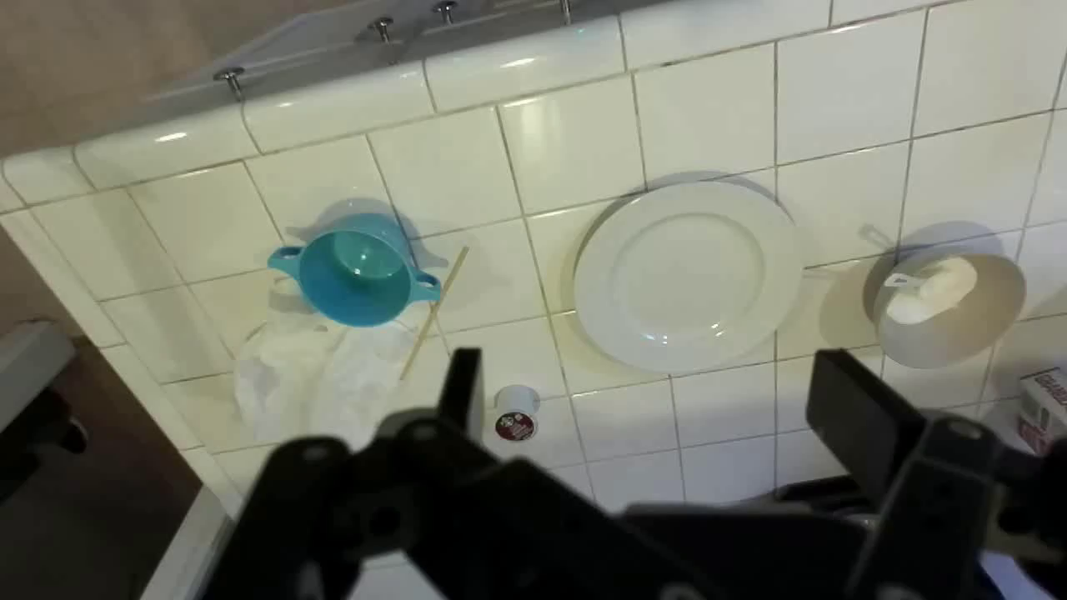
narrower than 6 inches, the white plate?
no

